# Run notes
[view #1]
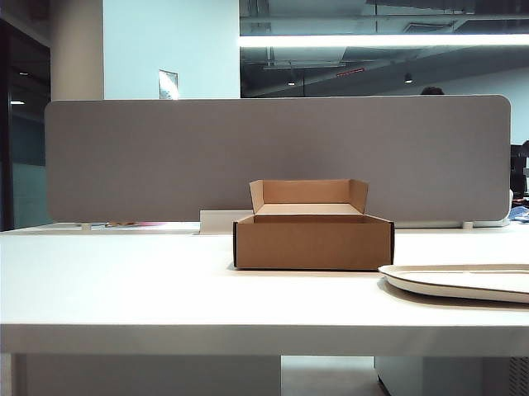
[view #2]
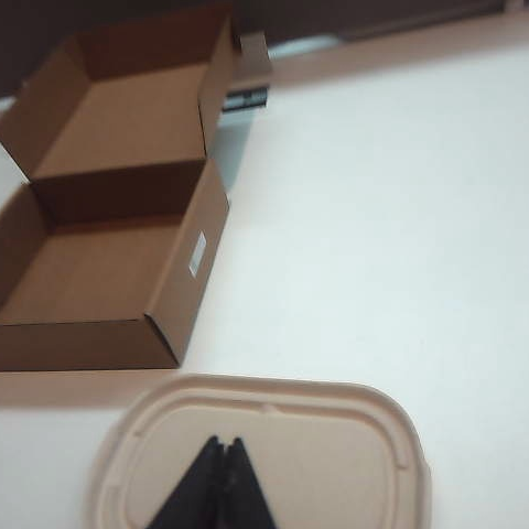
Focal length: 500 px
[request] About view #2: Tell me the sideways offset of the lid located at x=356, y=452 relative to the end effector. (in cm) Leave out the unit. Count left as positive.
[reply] -5.5
